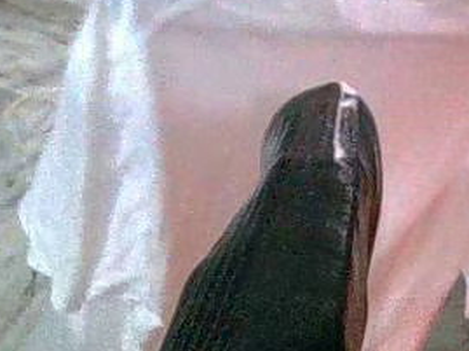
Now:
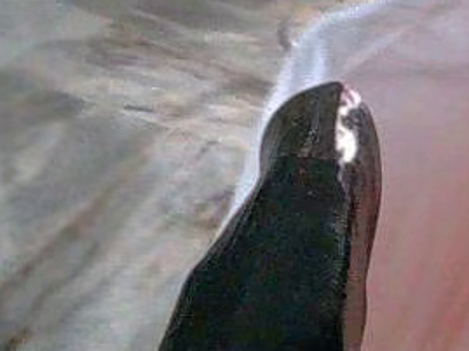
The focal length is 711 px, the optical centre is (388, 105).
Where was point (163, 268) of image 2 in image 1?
[2, 246]
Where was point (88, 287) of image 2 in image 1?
out of view
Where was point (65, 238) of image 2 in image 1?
out of view
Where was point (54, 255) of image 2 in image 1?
out of view
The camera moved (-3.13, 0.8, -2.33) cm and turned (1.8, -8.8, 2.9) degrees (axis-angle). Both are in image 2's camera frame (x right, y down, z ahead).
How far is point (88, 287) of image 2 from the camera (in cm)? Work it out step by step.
Same point in image 1: out of view, so can't triangulate
Estimated depth: about 108.3 cm
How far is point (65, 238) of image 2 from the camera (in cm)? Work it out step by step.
Same point in image 1: out of view, so can't triangulate
Estimated depth: about 115.1 cm
